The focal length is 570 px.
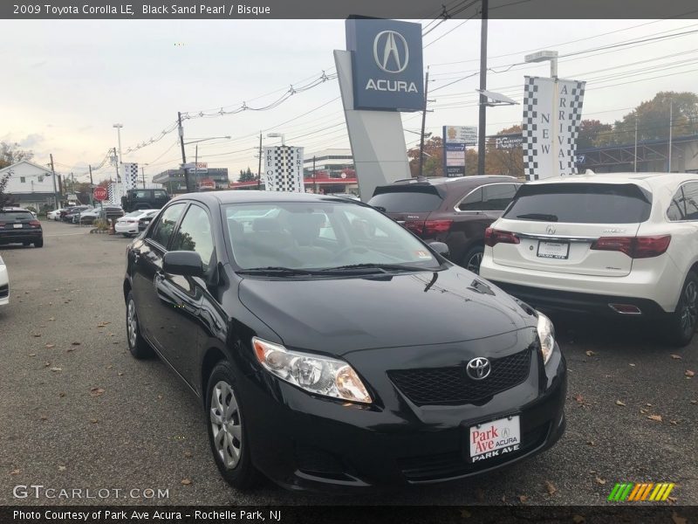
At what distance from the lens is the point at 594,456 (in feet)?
10.8

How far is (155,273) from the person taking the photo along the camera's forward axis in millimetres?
4484

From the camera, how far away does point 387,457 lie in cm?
242

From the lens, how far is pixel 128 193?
37812 millimetres

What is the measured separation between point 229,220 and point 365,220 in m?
1.05

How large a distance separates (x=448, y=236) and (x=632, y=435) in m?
4.31

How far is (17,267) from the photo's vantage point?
552 inches

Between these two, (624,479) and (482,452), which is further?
(624,479)

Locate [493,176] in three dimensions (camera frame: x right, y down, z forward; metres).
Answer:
(2.19, -1.29, 8.63)

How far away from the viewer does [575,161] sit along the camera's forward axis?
1406 cm

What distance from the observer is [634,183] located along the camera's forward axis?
5.28 m

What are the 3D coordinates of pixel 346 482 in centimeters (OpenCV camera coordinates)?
(-1, 95, 245)

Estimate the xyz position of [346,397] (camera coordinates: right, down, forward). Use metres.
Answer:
(-0.01, 0.59, 2.48)

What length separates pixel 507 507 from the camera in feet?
9.13

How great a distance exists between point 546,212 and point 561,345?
131cm

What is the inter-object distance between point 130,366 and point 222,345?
2620 millimetres

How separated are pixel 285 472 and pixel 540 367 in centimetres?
137

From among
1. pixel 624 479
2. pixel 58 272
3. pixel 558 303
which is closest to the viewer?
pixel 624 479

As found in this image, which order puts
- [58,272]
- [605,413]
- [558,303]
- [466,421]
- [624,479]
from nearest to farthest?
[466,421] → [624,479] → [605,413] → [558,303] → [58,272]

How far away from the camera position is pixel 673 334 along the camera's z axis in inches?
205

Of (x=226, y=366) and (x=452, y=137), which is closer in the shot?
(x=226, y=366)

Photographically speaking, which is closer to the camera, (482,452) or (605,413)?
(482,452)

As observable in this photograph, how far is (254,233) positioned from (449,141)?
29481 millimetres
